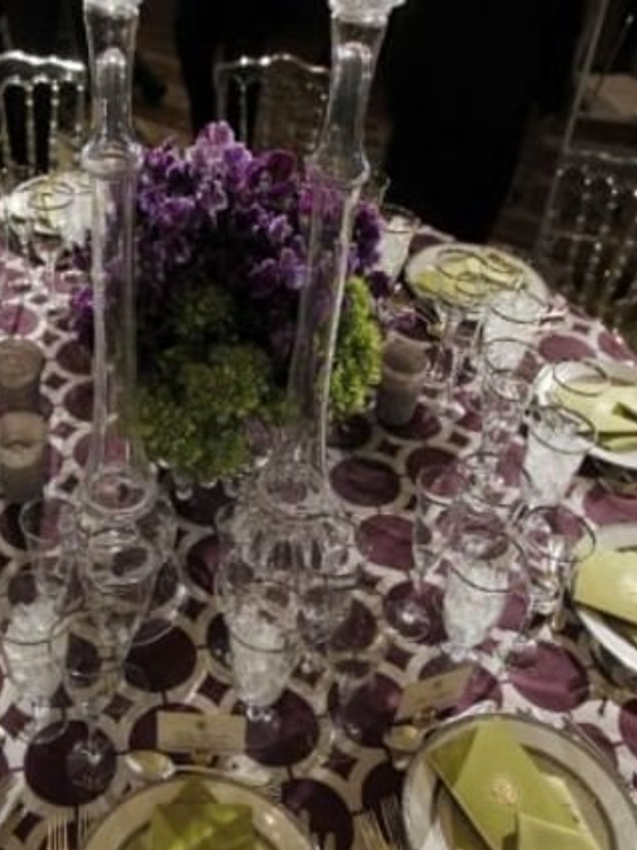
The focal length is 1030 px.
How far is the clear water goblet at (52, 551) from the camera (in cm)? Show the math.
Endpoints: (53, 494), (58, 605)
True span: about 14.4 cm
Span in pixels = sqrt((58 - 53)^2 + (605 - 494)^2) = 111 px
Depth = focal length * true span / span in pixels = 1030 * 14.4 / 111 = 133.6 cm
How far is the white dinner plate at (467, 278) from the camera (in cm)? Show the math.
Endpoints: (403, 279), (544, 280)
True span: about 26.4 cm
Span in pixels = sqrt((544 - 403)^2 + (280 - 279)^2) = 141 px
Depth = focal length * true span / span in pixels = 1030 * 26.4 / 141 = 192.9 cm
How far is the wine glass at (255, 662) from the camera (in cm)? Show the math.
Endpoints: (255, 576), (272, 744)
True span: about 19.2 cm
Span in pixels = sqrt((272 - 255)^2 + (744 - 576)^2) = 169 px
Depth = focal length * true span / span in pixels = 1030 * 19.2 / 169 = 117.0 cm
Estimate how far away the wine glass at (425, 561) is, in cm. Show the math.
Endpoints: (440, 463), (402, 640)
True span: about 24.0 cm
Span in pixels = sqrt((440 - 402)^2 + (640 - 463)^2) = 181 px
Depth = focal length * true span / span in pixels = 1030 * 24.0 / 181 = 136.6 cm
